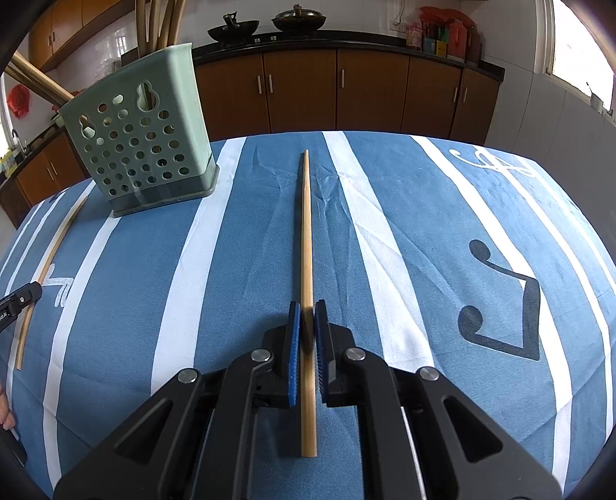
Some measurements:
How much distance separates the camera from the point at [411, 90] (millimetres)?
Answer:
1033 mm
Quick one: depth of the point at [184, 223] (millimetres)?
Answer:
181 mm
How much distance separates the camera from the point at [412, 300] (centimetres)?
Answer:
13.2 cm
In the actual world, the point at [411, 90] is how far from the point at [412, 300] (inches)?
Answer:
55.1 in
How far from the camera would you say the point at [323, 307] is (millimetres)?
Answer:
112 mm
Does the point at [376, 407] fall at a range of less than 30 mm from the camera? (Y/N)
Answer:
N
